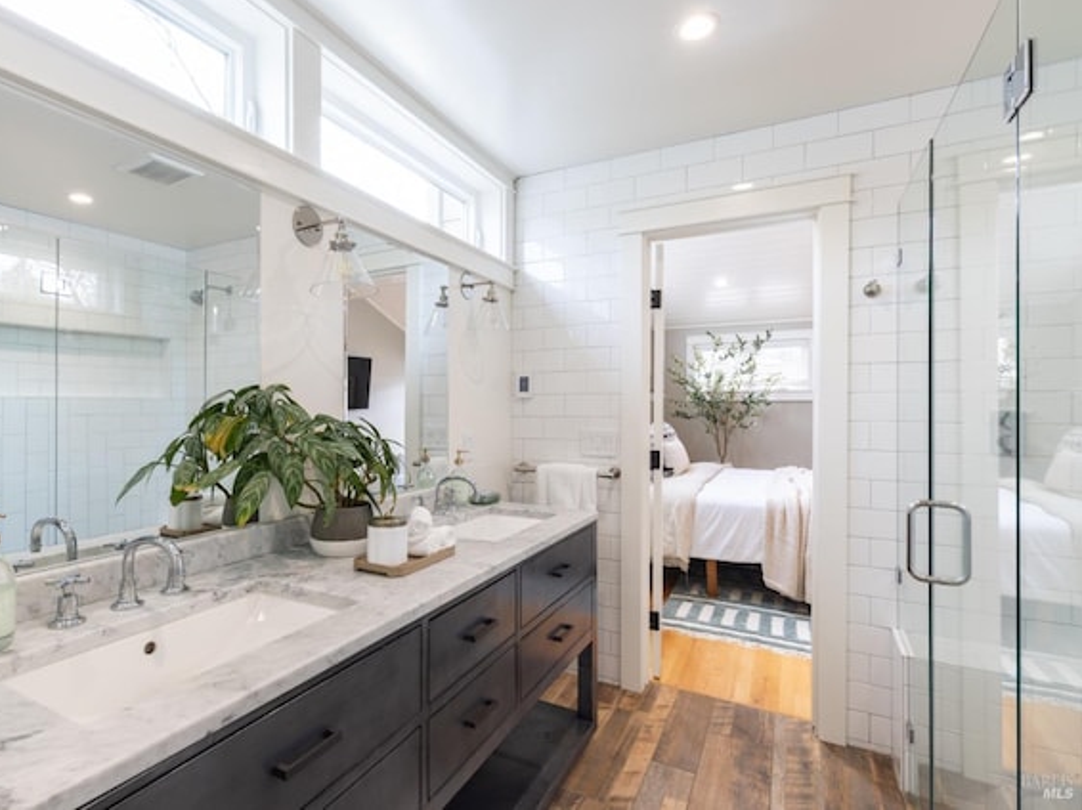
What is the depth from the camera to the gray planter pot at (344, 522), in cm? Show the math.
Opposite edges: (310, 527), (371, 520)
Actual size across the line of sight ≈ 17.3 cm
Size in pixels = √((371 − 310)² + (527 − 520)²) = 61 px
Focal length ≈ 580 px
Distance = focal length × actual size ÷ size in pixels = 580 × 17.3 ÷ 61 = 164.5 cm
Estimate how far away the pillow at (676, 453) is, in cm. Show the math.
Opposite edges: (674, 435), (674, 474)
Actual size across the line of sight ≈ 34.1 cm
Size in pixels = 474 − 435 = 39 px
Distance = focal length × actual size ÷ size in pixels = 580 × 34.1 ÷ 39 = 507.1 cm
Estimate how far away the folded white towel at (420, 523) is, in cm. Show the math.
Opposite edges: (415, 506), (416, 544)
Actual size across the line of sight ≈ 10.8 cm
Size in pixels = √((416 − 415)² + (544 − 506)²) = 38 px
Distance = focal length × actual size ÷ size in pixels = 580 × 10.8 ÷ 38 = 164.8 cm
